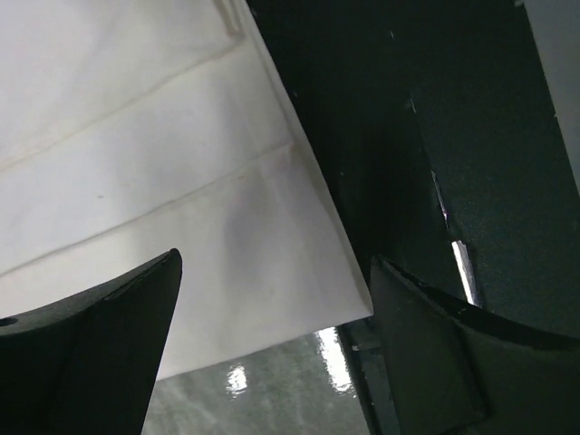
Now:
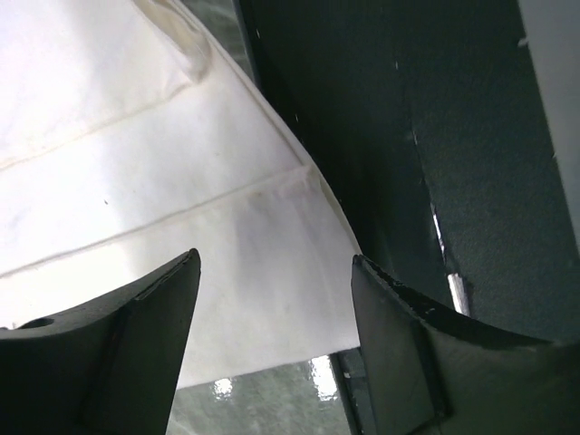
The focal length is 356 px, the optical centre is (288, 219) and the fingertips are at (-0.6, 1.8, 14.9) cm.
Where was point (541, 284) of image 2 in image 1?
[546, 246]
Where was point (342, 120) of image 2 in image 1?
[338, 92]
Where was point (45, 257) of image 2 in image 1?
[44, 253]
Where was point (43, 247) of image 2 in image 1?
[42, 244]
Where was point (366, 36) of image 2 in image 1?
[361, 8]
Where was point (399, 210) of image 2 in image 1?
[399, 179]
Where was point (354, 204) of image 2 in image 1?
[354, 176]
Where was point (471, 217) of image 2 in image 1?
[473, 183]
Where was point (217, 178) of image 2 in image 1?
[206, 165]
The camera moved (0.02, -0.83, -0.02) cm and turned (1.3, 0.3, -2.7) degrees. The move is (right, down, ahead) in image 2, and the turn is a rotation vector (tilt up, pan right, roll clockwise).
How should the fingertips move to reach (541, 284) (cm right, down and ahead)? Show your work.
Same point in image 1: (546, 246)
Lens distortion: small
Without the rotation = (546, 246) rotated by (-1.3, -0.3, 2.7) degrees = (542, 266)
Shift in y = 266 - 284 = -18 px
Pixels from centre = 266 - 219 = 47 px
Depth = (focal length * move down - pixels from centre * move ahead) / shift = (356 * (-0.83) - 47 * (-0.02)) / (-18) = (-295.48 - (-0.94)) / (-18) = -294.54 / (-18) = 16.4 cm
Right of the camera = (x - centre x) * depth / focal length = (541 - 288) * 16.4 / 356 = 11.7 cm
Down from the camera = (y - centre y) * depth / focal length = (284 - 219) * 16.4 / 356 = 3.0 cm
Offset = (right, down, depth) - fingertips = (11.7, 3.0, 16.4) - (-0.6, 1.8, 14.9) = (12.3, 1.2, 1.5) cm
Is that point where the fingertips would close? no
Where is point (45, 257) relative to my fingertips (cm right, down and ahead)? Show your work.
Same point in image 1: (44, 253)
Lens distortion: too large to triangulate
Estimated depth ≈ 22.0 cm
Right of the camera ≈ -15.2 cm
Down from the camera ≈ 2.4 cm
Offset = (right, down, depth) - fingertips = (-15.2, 2.4, 22.0) - (-0.6, 1.8, 14.9) = (-14.6, 0.6, 7.1) cm
Is that point where the fingertips would close? no
